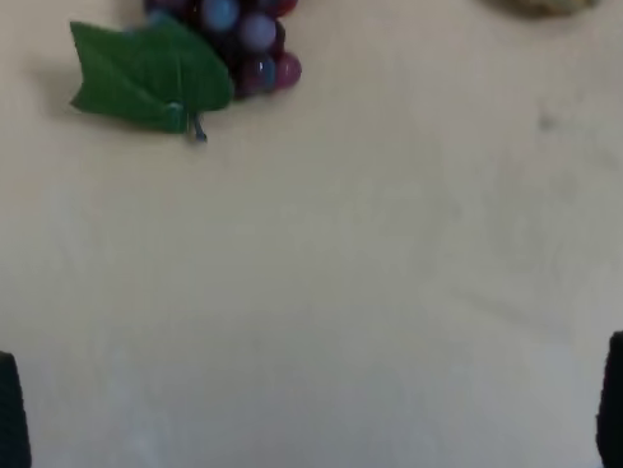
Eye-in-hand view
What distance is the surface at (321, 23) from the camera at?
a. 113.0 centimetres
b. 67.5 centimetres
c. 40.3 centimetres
c
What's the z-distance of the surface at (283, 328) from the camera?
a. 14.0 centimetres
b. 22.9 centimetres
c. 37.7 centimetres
c
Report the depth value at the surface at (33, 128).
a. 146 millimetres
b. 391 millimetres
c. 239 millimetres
b
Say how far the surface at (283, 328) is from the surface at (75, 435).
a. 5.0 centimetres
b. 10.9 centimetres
b
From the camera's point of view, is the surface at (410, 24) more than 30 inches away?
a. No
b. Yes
a
